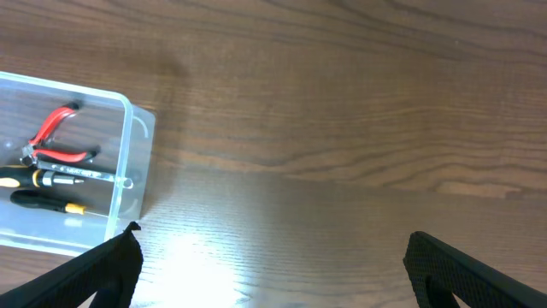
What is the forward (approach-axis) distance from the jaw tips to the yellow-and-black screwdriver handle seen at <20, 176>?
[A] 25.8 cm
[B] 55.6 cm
[A]
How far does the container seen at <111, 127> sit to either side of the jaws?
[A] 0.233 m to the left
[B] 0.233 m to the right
[A]
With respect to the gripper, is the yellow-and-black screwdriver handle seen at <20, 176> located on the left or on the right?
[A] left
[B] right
[A]
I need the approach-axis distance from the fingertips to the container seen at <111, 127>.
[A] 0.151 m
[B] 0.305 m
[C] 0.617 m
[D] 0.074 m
[B]
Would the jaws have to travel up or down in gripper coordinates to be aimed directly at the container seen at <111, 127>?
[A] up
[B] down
[B]
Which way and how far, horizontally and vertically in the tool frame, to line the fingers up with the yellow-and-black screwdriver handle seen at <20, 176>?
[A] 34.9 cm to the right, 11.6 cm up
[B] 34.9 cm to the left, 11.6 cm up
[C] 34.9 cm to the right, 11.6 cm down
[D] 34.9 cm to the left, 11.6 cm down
[D]
